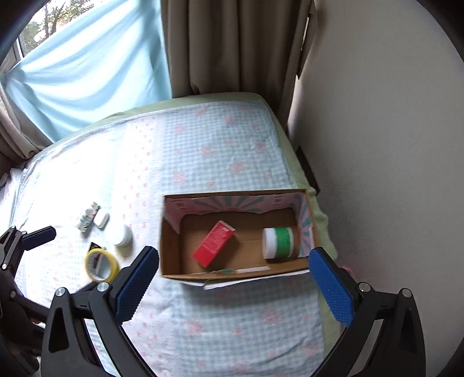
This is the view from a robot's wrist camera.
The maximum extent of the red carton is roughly 0.107 m.
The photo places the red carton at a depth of 0.393 m.
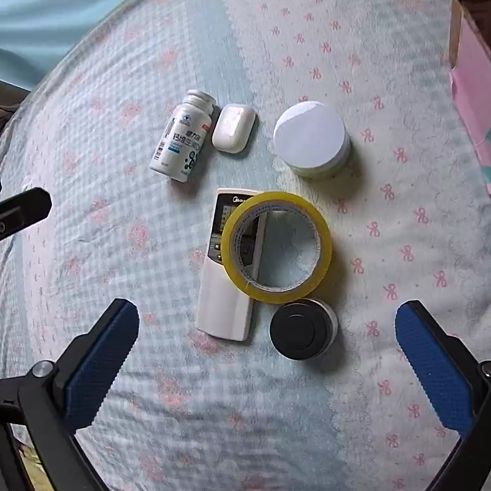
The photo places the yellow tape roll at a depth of 0.267 m.
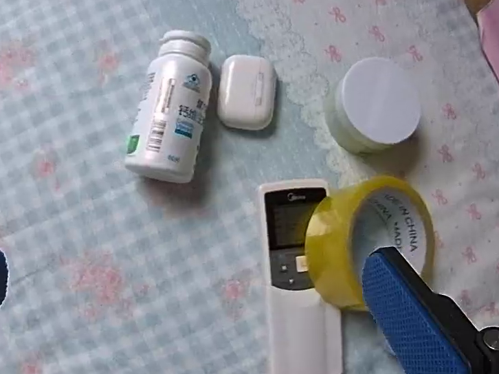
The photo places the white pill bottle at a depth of 0.281 m.
